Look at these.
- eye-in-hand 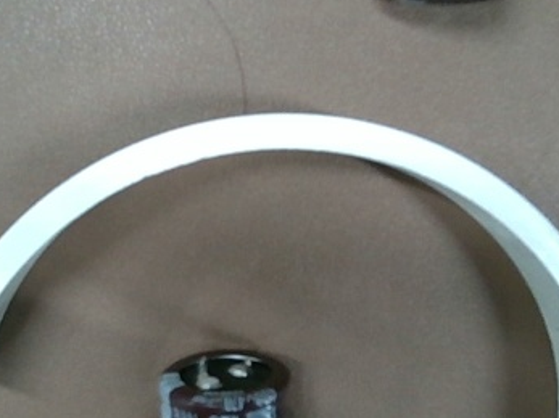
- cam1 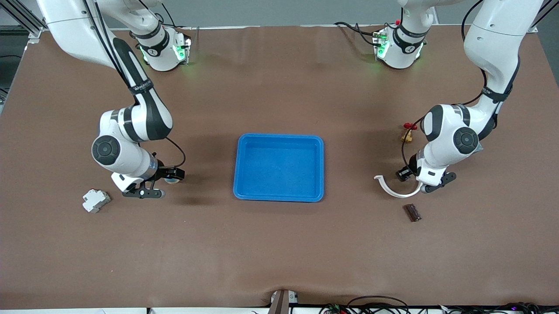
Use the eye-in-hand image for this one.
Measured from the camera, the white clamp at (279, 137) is 130 millimeters away.
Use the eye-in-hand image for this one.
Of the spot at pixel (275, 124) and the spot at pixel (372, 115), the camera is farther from the spot at pixel (372, 115).
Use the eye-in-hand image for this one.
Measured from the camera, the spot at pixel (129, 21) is 143 millimeters away.
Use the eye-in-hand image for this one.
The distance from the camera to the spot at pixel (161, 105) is 147 millimeters.
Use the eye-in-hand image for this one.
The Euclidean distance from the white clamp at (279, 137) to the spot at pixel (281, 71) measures 24 millimeters.
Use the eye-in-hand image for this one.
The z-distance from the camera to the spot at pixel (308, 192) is 151 millimeters.
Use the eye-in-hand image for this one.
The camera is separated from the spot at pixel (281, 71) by 147 millimeters.
